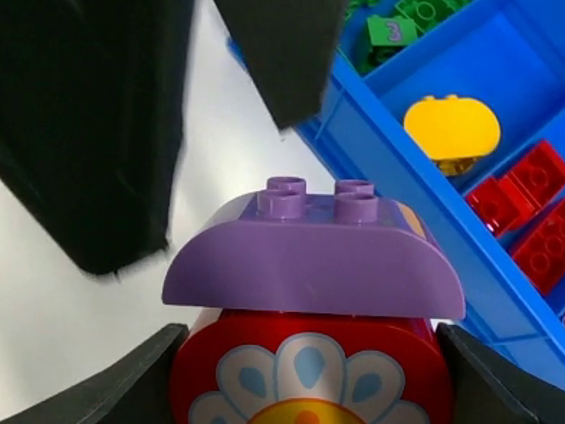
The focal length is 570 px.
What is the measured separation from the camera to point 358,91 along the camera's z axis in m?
0.278

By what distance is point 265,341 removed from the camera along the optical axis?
0.115m

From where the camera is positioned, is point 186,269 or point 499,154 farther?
point 499,154

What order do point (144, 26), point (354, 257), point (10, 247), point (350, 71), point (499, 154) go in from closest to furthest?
1. point (144, 26)
2. point (354, 257)
3. point (350, 71)
4. point (10, 247)
5. point (499, 154)

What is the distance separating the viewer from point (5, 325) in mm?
295

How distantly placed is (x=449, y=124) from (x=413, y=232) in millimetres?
244

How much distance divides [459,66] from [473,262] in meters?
0.165

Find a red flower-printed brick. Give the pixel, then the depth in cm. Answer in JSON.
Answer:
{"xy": [308, 390], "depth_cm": 11.7}

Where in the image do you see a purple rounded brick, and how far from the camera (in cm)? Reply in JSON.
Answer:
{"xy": [311, 253], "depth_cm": 11.1}

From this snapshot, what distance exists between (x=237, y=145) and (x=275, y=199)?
23.6 centimetres

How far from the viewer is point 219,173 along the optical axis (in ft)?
1.121

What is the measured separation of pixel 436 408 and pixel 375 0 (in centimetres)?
32.3

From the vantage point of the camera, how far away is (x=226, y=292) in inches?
4.51

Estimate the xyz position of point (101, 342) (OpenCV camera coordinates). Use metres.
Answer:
(-0.096, 0.070, 0.301)

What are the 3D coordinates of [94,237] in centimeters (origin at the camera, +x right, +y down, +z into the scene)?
(-2.5, 0.4, 7.7)

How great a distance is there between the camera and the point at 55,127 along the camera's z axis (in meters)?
0.071

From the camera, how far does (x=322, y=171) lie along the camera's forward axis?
1.163 ft

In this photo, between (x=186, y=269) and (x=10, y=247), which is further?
(x=10, y=247)

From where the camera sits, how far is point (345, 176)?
345 mm
